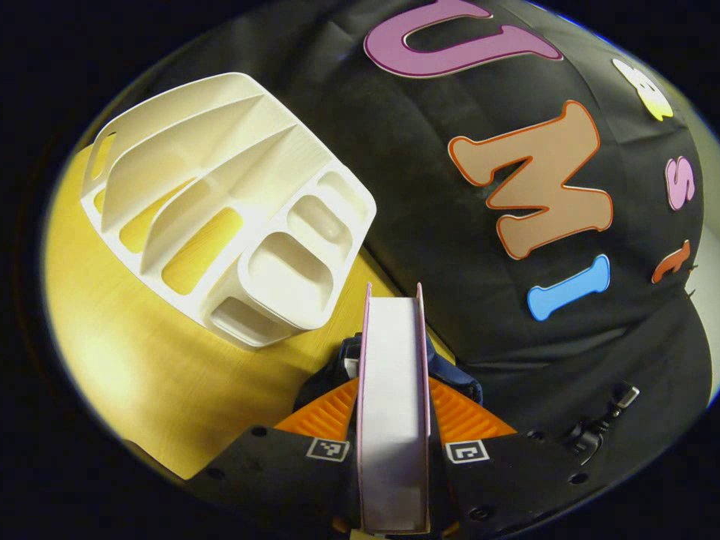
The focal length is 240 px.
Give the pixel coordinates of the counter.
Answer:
[143,375]

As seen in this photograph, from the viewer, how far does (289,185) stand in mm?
321

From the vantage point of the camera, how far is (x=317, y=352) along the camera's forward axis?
1.158 ft

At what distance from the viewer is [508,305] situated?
0.541 metres

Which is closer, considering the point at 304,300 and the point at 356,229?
the point at 304,300

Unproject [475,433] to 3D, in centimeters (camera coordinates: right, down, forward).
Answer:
(4.4, 7.6, 6.8)

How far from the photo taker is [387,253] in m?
0.552

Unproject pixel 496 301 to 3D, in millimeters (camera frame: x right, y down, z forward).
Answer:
(351, 95, 547)

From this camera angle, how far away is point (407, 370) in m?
0.109

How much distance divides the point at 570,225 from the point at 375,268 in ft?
1.578

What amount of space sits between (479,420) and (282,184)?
0.367m

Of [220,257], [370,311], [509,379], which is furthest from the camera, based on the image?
[509,379]

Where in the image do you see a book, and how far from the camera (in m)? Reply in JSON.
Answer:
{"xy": [394, 405], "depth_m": 0.095}

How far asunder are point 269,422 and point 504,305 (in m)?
0.605

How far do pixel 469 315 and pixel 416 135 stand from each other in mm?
534

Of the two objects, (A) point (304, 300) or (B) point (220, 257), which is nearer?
(A) point (304, 300)

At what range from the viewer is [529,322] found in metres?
0.561

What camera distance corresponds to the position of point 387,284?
0.635m

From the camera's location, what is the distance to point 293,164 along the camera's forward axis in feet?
0.981

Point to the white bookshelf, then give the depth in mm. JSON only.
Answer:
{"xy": [227, 203], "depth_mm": 330}
